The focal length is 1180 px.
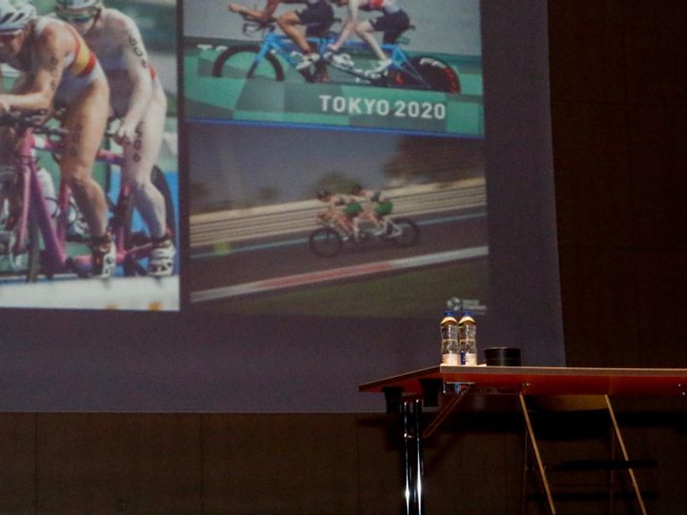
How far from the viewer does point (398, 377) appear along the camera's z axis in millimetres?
3407

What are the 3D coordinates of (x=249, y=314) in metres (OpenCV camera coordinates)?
(-0.39, 0.23, 4.84)

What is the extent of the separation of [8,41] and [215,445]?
5.97 feet

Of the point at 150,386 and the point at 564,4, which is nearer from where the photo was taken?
the point at 150,386

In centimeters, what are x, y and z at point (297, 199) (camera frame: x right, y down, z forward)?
(-19, -24, 496)

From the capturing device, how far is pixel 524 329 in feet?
17.5

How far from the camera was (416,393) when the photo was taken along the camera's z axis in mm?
3468

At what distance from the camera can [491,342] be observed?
206 inches

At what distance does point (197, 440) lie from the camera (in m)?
4.82

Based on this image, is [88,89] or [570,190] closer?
[88,89]

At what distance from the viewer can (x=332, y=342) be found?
4974mm

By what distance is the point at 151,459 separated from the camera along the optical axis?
4.73 m

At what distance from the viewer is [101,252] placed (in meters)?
4.60

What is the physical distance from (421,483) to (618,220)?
8.62ft

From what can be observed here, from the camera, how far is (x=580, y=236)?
5547 millimetres

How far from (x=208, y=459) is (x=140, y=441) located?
0.30m

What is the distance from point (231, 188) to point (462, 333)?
4.64 ft

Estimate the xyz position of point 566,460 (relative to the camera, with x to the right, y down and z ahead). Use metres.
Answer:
(1.01, 0.92, 5.49)

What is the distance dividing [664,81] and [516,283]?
51.5 inches

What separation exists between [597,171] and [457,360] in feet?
8.01
